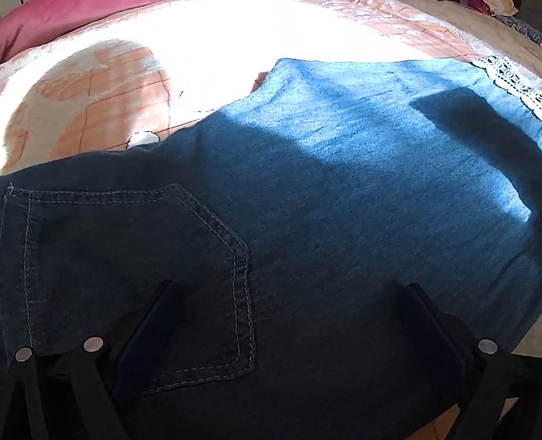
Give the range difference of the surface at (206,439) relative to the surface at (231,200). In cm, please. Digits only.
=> -5.7
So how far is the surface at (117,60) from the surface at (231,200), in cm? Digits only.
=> 28.4
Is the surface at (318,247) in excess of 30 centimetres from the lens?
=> No
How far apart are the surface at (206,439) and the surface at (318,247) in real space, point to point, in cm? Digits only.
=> 8.8
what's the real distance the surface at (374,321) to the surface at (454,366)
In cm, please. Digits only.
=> 4.1
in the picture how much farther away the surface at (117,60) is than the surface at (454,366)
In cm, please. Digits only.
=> 20.9
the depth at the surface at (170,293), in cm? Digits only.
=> 9.8
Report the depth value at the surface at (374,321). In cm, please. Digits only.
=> 9.9
